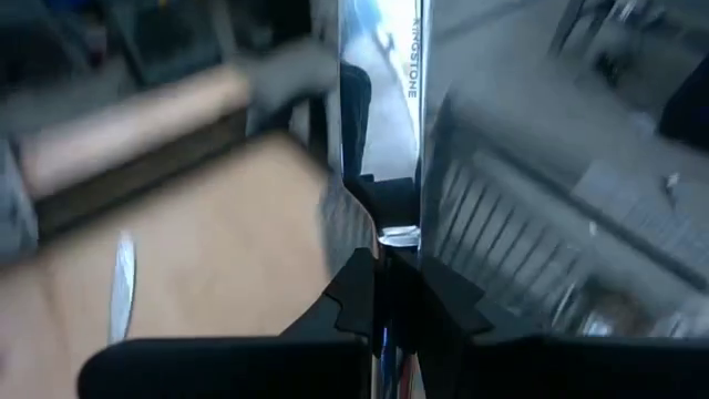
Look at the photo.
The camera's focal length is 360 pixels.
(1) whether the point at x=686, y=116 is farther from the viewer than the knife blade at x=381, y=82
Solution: Yes
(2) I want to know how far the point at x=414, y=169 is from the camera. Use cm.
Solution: The depth is 9.4 centimeters.
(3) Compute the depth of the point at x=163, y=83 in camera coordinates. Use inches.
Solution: The camera is 76.9 inches from the point at x=163, y=83.
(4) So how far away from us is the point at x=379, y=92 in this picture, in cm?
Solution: 9.0 centimeters.
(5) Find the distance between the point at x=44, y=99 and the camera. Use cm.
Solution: Close to 183.4 centimeters.
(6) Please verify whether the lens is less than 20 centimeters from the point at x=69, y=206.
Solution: No
